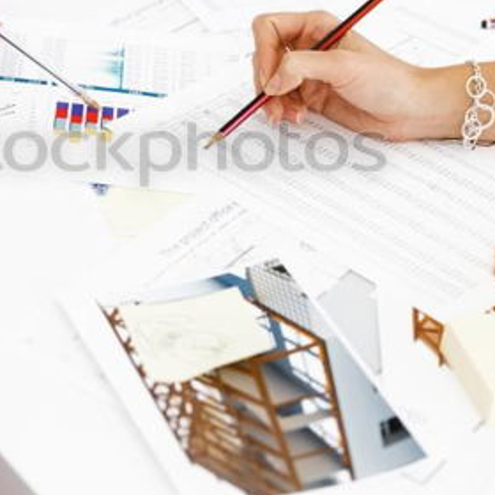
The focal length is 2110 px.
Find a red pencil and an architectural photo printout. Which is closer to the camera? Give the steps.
Red pencil: at (317, 48), depth ≈ 128.0 cm
Architectural photo printout: at (241, 386), depth ≈ 109.0 cm
Compare the depths: 109.0 < 128.0
Answer: architectural photo printout
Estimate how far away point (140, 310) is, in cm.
112.5
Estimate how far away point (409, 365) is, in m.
1.116
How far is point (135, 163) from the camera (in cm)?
122.2
